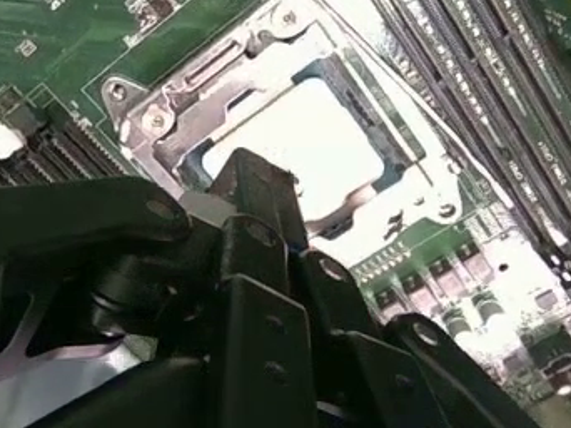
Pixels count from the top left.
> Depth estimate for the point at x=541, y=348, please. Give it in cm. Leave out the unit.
25
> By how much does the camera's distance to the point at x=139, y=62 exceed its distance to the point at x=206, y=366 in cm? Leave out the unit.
10
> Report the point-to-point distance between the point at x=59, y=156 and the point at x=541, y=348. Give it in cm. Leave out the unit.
18
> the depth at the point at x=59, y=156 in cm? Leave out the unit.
19
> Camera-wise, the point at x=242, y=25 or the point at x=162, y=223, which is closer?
point at x=162, y=223
